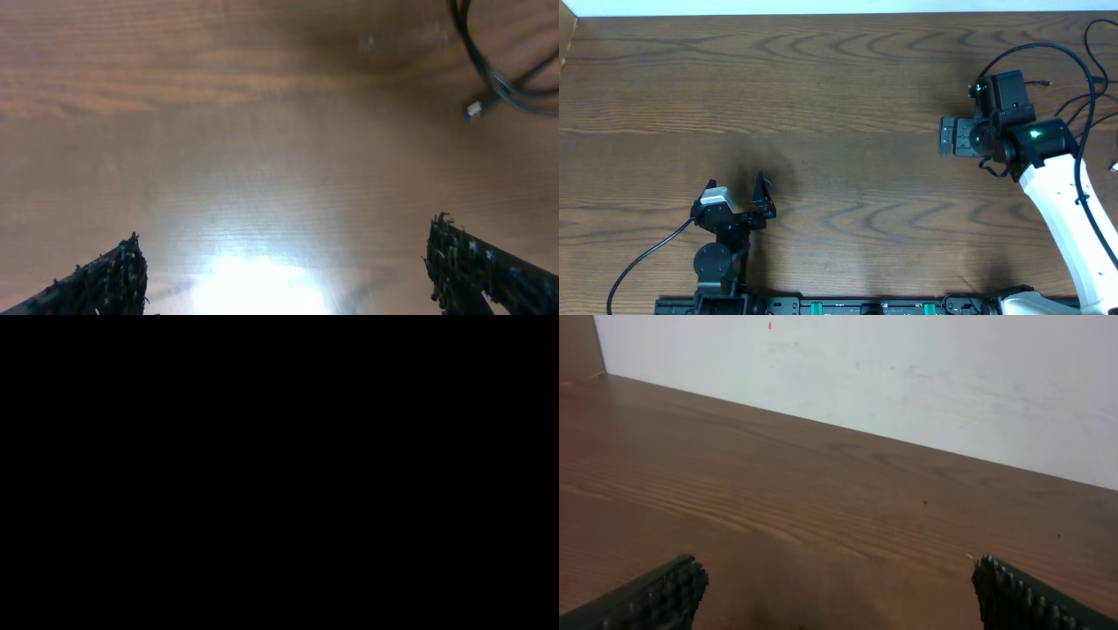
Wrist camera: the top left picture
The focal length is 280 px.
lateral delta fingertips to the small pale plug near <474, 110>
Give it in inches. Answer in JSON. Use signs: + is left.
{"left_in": -7.1}
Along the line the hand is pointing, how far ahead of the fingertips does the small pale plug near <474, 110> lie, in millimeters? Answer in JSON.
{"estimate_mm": 182}
